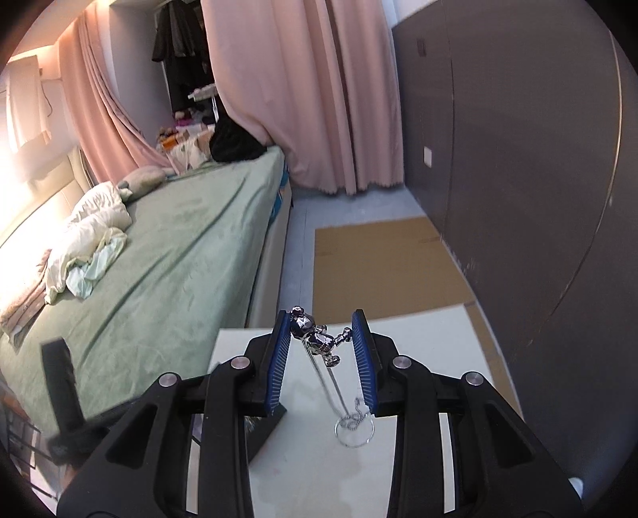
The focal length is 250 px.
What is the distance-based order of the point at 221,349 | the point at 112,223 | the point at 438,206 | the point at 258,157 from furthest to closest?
the point at 258,157
the point at 438,206
the point at 112,223
the point at 221,349

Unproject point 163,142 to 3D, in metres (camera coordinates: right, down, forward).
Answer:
(-1.259, -0.913, 1.530)

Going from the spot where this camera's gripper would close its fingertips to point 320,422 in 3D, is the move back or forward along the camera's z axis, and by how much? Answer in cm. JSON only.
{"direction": "forward", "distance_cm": 15.0}

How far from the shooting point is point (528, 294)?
53.4 centimetres

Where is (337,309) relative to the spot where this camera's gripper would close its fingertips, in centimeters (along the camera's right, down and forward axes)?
(7.3, 18.5, 86.5)

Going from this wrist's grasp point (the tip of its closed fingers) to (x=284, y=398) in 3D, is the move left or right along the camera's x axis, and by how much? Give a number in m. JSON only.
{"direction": "left", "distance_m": 0.053}

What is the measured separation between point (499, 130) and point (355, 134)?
3.301 ft

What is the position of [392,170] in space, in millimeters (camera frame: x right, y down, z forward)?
(508, -598, 1595)

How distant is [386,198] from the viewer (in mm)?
1639

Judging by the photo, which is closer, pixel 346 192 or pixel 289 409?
pixel 289 409

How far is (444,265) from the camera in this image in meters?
1.065

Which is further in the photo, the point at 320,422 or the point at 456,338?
the point at 456,338

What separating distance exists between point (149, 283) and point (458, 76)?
4.225 feet

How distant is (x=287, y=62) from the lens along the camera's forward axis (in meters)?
1.157

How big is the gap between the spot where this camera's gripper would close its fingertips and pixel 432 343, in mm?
291

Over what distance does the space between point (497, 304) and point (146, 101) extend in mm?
2894

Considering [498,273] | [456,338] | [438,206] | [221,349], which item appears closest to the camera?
[456,338]

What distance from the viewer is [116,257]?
0.756m

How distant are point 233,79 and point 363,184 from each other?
1.123 meters

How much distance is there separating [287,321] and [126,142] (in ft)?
7.040

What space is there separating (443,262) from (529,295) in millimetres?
556

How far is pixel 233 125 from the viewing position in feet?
4.406

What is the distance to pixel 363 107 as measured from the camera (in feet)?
4.301

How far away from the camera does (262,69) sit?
116.5 centimetres

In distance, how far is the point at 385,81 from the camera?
1197 mm

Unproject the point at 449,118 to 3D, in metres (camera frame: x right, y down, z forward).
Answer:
(0.568, -0.600, 0.840)

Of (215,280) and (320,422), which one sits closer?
(320,422)
